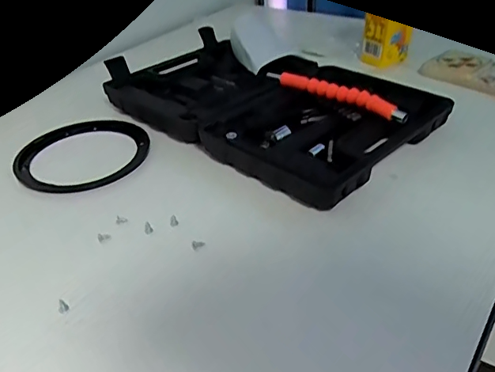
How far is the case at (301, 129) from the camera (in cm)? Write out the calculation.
Edge pixels: (106, 64), (395, 149)
Actual size ≈ 33.2 cm
Size in pixels = √((395 − 106)² + (149 − 64)²) = 301 px
Focal length ≈ 500 px
Distance from the camera = focal length × actual size ÷ size in pixels = 500 × 33.2 ÷ 301 = 55.1 cm
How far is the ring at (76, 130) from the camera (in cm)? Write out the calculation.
Edge pixels: (13, 172), (149, 138)
Actual size ≈ 14.4 cm
Size in pixels = √((149 − 13)² + (172 − 138)²) = 140 px
Distance from the camera = focal length × actual size ÷ size in pixels = 500 × 14.4 ÷ 140 = 51.4 cm
